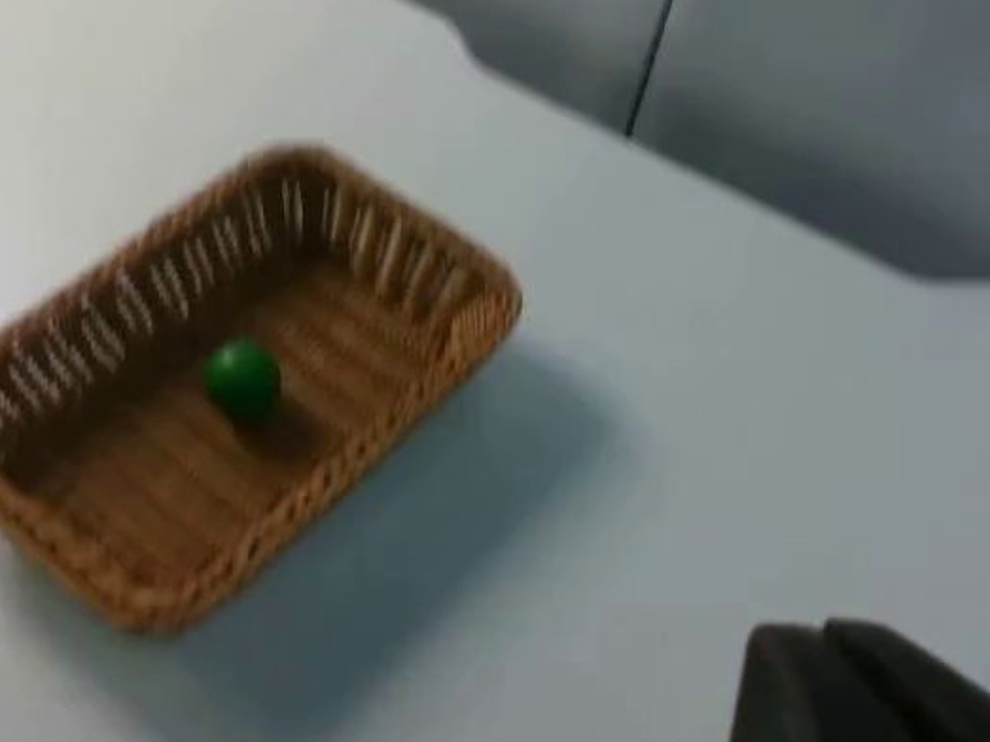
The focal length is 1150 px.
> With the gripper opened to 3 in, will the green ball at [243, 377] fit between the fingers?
Yes.
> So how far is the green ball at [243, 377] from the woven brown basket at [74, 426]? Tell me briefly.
Estimated: 4.0 in.
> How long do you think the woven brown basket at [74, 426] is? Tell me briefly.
Best guess, 11.4 in.
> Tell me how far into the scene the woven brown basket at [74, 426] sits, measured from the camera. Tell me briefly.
Estimated at 25.4 in.
